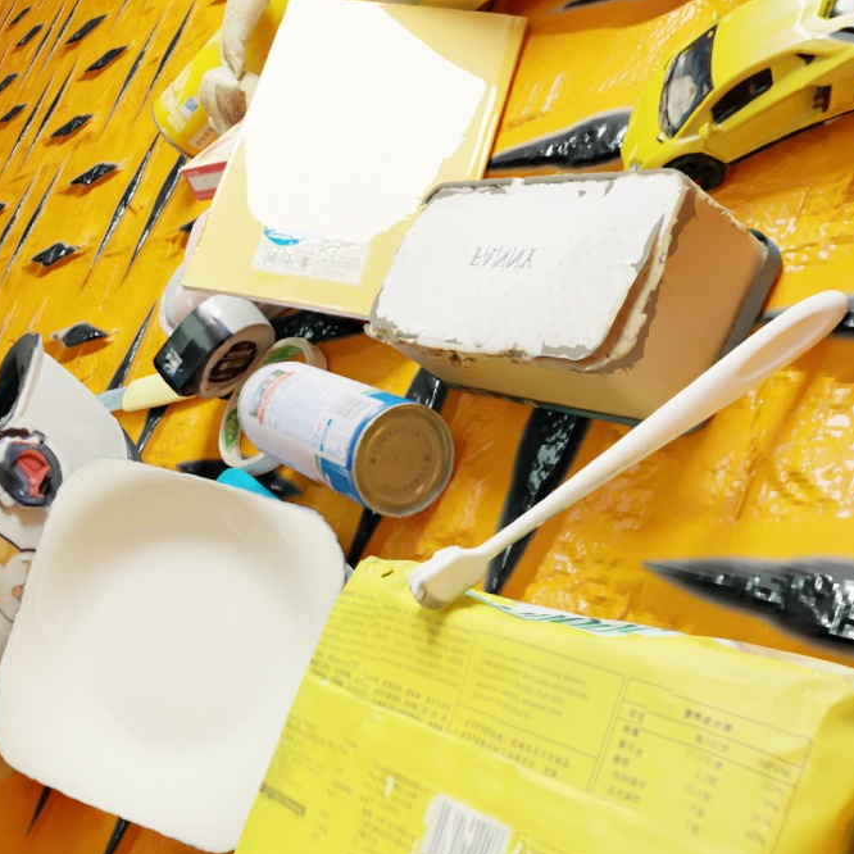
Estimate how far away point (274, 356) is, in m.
0.681
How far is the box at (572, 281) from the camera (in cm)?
48.7
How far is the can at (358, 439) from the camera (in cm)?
58.0
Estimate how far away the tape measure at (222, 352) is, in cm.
71.9
